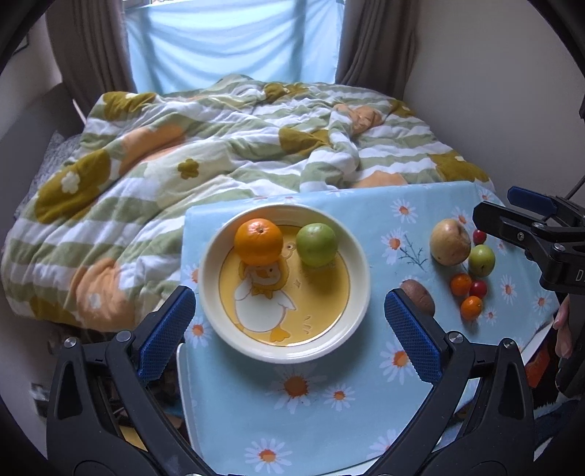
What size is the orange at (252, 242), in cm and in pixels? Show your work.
Real size: about 5.6 cm
Edges: (234, 242), (283, 242)
Size in the image = 283 - 234 = 49 px
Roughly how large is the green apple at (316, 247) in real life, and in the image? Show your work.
Real size: about 5.1 cm
Edges: (316, 223), (316, 267)
Size in the image = 267 - 223 = 44 px
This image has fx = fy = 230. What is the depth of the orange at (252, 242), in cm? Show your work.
Depth = focal length * real size / size in the image = 230 * 5.6 / 49 = 26.3 cm
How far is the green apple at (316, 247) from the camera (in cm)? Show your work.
Depth = focal length * real size / size in the image = 230 * 5.1 / 44 = 26.7 cm
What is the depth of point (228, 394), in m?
0.189
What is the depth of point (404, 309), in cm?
8.5
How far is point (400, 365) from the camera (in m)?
0.212
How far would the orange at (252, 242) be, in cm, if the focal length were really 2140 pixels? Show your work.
Depth = focal length * real size / size in the image = 2140 * 5.6 / 49 = 244.6 cm
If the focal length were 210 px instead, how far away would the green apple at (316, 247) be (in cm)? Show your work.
Depth = focal length * real size / size in the image = 210 * 5.1 / 44 = 24.3 cm
